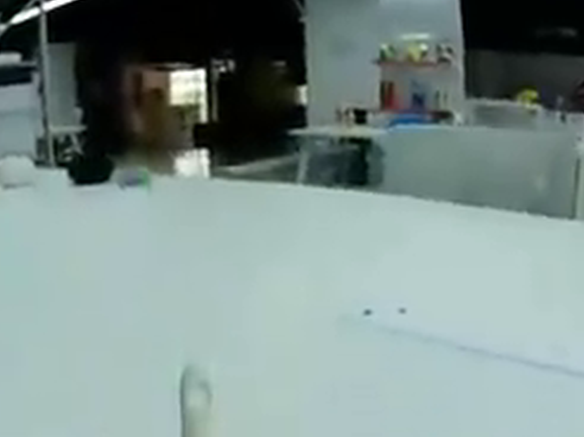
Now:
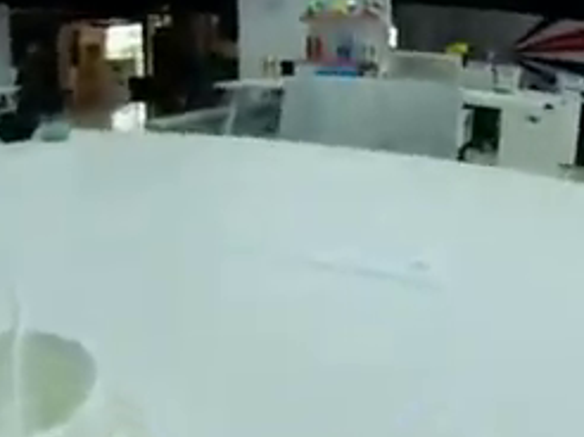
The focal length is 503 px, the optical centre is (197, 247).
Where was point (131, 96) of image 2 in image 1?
[194, 142]
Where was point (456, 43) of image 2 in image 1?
[525, 90]
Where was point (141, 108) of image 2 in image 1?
[203, 154]
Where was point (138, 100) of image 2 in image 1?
[201, 147]
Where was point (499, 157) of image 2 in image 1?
[578, 211]
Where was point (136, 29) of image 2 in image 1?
[199, 74]
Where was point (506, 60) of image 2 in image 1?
[572, 107]
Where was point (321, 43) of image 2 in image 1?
[394, 90]
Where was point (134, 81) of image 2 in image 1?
[198, 127]
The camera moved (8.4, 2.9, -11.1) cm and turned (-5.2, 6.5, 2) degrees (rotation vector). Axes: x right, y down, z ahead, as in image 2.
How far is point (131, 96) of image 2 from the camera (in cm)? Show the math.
Match in image 1: (194, 142)
Lens distortion: small
Corrected for the turn = (194, 142) rotated by (5.2, -6.5, -2) degrees = (131, 93)
Disparity in y = 93 - 96 = -3 px, too small to triangulate
Depth by eye ≈ 559.4 cm
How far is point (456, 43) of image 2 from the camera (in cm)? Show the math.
Match in image 1: (525, 90)
Lens distortion: too large to triangulate
Depth by eye ≈ 445.8 cm
